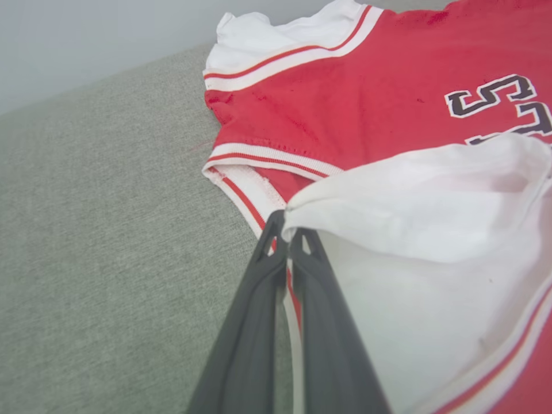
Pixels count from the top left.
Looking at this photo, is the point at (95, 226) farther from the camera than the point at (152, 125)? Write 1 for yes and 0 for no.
0
